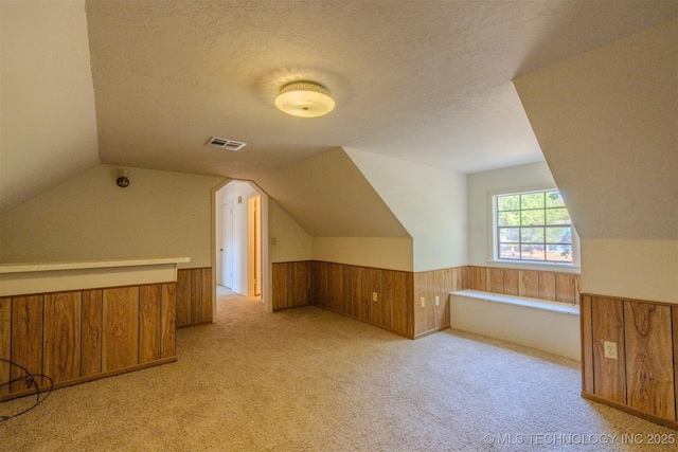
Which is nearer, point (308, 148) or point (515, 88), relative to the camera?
point (515, 88)

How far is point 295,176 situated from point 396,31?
2.85 m

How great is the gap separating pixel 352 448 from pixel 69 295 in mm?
2640

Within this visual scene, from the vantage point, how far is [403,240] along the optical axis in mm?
3914

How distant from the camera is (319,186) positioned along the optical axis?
4.01m

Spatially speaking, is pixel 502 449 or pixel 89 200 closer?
pixel 502 449

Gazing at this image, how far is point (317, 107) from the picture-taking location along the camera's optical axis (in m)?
1.91

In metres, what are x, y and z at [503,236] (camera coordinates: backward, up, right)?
(-4.23, -0.15, 2.32)

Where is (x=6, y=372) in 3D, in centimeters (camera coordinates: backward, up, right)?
(-235, -114, -260)

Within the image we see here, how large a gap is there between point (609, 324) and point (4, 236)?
18.7 feet

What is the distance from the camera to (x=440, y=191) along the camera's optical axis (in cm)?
412

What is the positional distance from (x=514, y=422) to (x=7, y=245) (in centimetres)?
500

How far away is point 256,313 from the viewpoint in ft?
16.1

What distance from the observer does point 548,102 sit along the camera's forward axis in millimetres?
1829

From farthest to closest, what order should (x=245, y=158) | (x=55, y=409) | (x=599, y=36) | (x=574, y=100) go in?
(x=245, y=158)
(x=55, y=409)
(x=574, y=100)
(x=599, y=36)

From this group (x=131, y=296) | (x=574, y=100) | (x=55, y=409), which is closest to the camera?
(x=574, y=100)

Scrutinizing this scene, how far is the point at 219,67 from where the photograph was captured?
1.66m

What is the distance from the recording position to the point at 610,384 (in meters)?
2.24

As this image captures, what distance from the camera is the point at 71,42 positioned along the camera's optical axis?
54.1 inches

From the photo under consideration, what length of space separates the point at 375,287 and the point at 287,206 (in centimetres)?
202

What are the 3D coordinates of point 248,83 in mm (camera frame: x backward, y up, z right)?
(-1836, 873, -553)

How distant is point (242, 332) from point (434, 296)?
259 centimetres

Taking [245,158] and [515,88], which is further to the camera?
[245,158]
